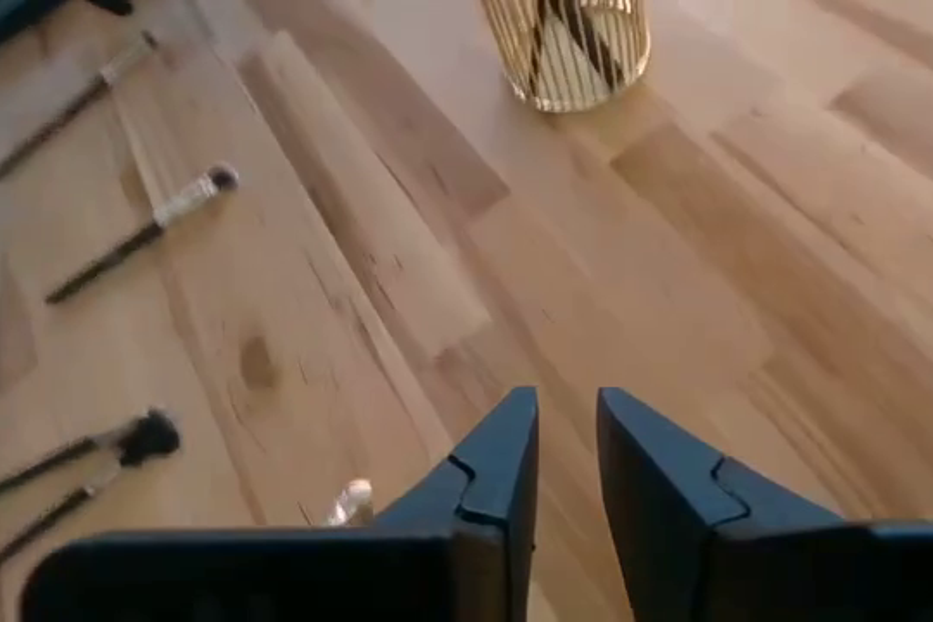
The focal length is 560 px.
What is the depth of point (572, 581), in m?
0.201
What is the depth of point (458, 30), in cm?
33.5
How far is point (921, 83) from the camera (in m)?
0.242
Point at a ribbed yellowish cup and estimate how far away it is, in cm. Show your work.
Location: (571, 42)
Endpoints: (501, 56), (647, 56)
Size in the image = 647 - 501 = 146 px
Physical size ~ 7.3 cm
Distance = focal length * physical size / size in the image = 560 * 7.3 / 146 = 28.0 cm
